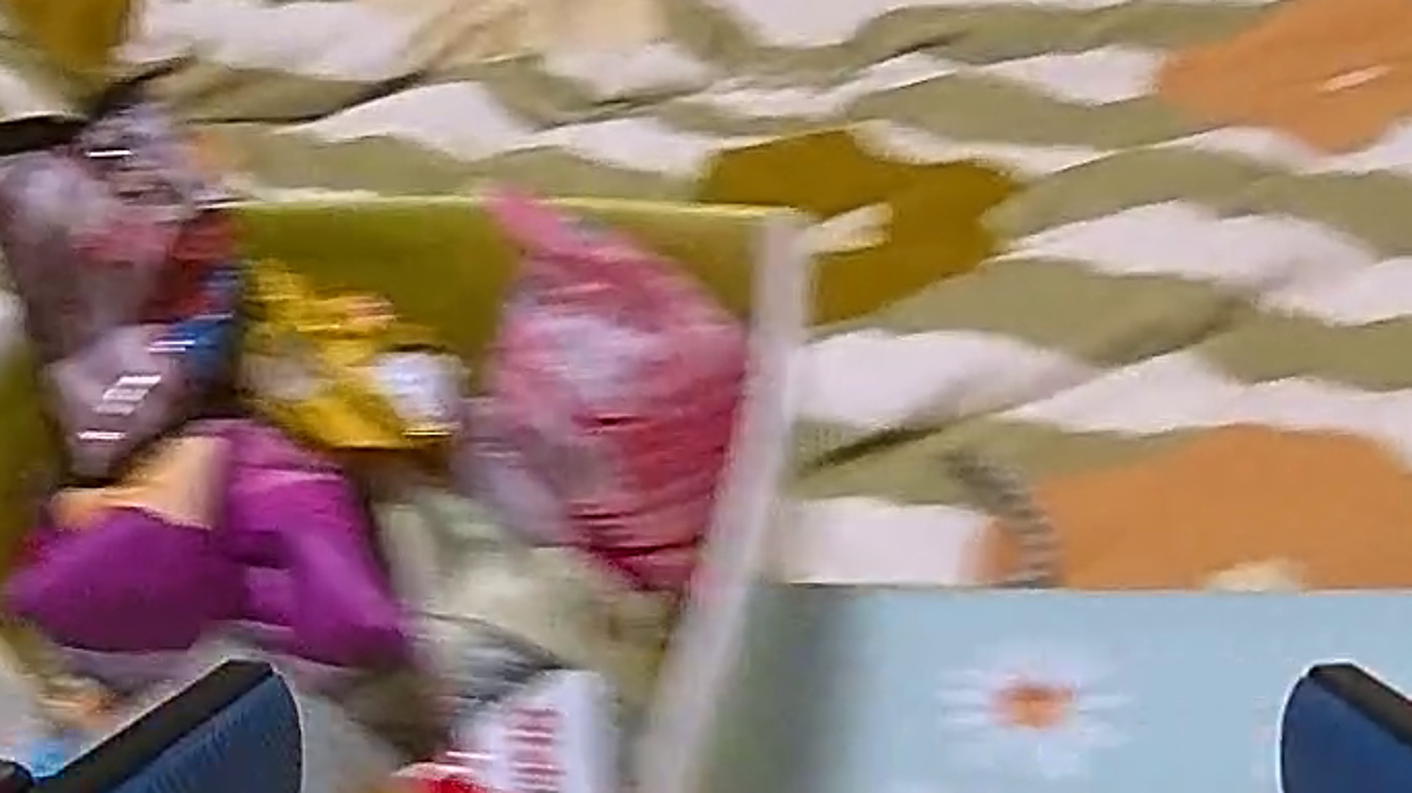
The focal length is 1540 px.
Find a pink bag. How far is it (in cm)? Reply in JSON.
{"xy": [602, 419], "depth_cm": 38.5}
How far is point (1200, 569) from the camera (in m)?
0.705
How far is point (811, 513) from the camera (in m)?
0.772
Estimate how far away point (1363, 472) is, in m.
0.748
